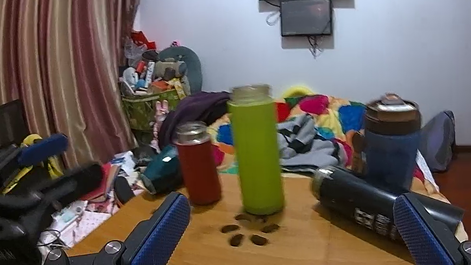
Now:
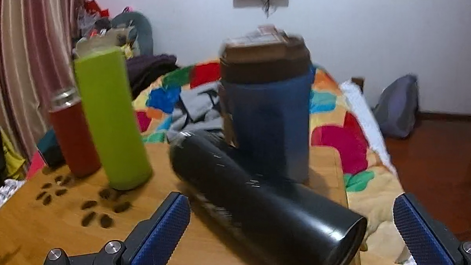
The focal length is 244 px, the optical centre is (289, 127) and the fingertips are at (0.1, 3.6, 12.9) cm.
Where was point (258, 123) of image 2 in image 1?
[391, 160]
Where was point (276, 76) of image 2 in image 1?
[409, 131]
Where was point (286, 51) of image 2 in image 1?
[415, 114]
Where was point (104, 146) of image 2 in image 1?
[251, 179]
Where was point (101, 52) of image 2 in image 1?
[261, 101]
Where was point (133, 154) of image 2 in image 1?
[277, 184]
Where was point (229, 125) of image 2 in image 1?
[359, 161]
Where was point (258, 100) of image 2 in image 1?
[397, 146]
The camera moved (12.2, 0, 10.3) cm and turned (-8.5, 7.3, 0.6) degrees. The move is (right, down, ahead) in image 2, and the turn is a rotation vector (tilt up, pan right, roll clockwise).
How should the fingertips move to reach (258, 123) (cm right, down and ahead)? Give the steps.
Match in image 1: (391, 160)
Lens distortion: too large to triangulate
Depth by eye ~ 20.8 cm
Right of the camera = (x - centre x) * depth / focal length = (258 - 289) * 20.8 / 244 = -2.6 cm
Down from the camera = (y - centre y) * depth / focal length = (123 - 127) * 20.8 / 244 = -0.3 cm
From the fingertips = (right, down, depth) - fingertips = (-2.6, -0.3, 20.8) - (0.1, 3.6, 12.9) = (-2.7, -3.9, 7.9) cm
Between the fingers? no
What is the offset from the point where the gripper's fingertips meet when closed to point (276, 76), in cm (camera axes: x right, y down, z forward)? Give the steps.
Match in image 1: (409, 131)
Lens distortion: too large to triangulate
Depth by eye ~ 18.8 cm
Right of the camera = (x - centre x) * depth / focal length = (276 - 289) * 18.8 / 244 = -1.0 cm
Down from the camera = (y - centre y) * depth / focal length = (76 - 127) * 18.8 / 244 = -3.9 cm
From the fingertips = (right, down, depth) - fingertips = (-1.0, -3.9, 18.8) - (0.1, 3.6, 12.9) = (-1.1, -7.5, 5.9) cm
Between the fingers? no
